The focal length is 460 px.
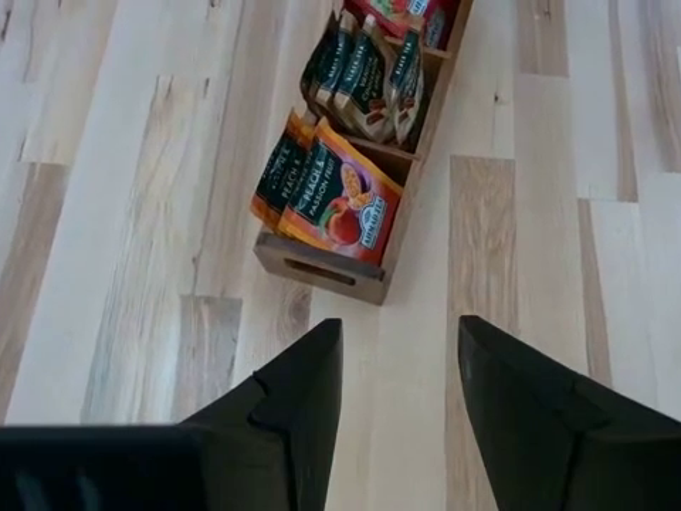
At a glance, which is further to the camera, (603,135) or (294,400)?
(603,135)

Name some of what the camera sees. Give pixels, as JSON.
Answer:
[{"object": "tray", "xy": [324, 271]}]

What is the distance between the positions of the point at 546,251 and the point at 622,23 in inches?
8.24

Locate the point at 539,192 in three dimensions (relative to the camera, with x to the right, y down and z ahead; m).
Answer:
(0.140, -0.044, 0.315)

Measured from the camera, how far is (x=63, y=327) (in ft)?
0.97

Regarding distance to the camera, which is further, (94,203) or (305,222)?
(94,203)

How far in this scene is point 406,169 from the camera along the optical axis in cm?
27.7

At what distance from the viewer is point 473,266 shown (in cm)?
30.1

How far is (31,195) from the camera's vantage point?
321 mm

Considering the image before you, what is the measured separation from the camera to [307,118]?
0.854 feet

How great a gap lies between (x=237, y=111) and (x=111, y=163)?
95mm

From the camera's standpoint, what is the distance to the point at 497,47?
13.79 inches

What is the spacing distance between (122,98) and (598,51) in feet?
1.19

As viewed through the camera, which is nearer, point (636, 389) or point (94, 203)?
point (636, 389)

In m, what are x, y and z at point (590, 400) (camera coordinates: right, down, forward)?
(0.036, 0.021, 0.063)

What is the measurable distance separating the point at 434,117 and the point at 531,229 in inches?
3.97

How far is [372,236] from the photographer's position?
264 millimetres

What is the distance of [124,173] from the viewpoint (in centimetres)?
32.4
